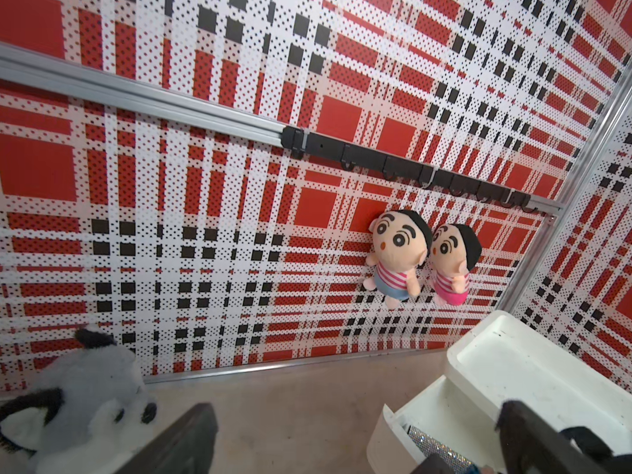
the plush husky seen at (x=78, y=425) vertical offset from gripper line, tool frame = 17.5 centimeters down
left/right shift for the plush husky seen at (x=78, y=425) = 25.9 centimeters to the left
depth reading for the plush husky seen at (x=78, y=425) = 27.7 centimeters
